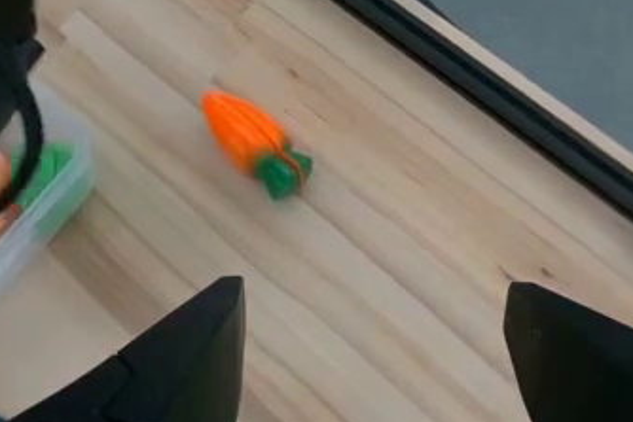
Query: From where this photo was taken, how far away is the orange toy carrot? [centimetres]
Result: Approximately 40.5 cm
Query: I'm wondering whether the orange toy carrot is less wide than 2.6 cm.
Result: No
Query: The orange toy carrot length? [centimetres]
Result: Approximately 9.3 cm
